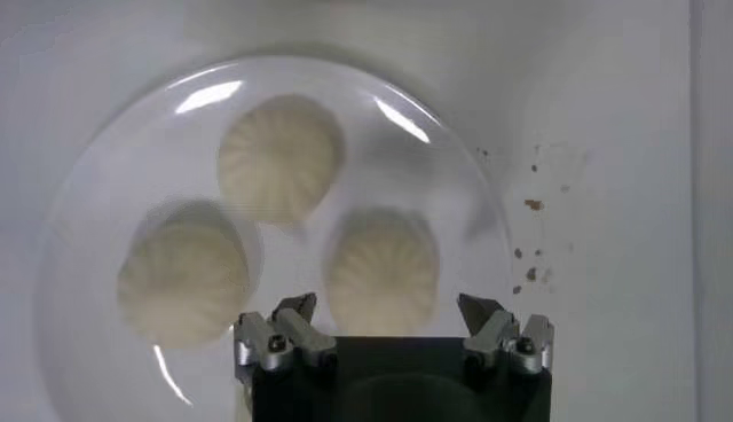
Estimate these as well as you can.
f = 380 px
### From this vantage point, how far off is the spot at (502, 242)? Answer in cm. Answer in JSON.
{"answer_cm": 27.2}

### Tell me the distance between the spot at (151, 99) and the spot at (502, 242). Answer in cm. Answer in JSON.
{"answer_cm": 25.6}

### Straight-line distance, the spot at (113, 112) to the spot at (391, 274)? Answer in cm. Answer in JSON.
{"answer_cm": 22.7}

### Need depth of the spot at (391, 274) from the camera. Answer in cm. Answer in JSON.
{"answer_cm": 27.9}

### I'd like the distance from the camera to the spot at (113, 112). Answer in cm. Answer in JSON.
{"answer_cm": 26.4}

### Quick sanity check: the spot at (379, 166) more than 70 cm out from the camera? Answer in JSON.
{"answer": false}

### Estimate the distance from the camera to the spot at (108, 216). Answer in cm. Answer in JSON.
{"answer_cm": 24.9}

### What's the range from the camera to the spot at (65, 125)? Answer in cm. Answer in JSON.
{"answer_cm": 26.0}

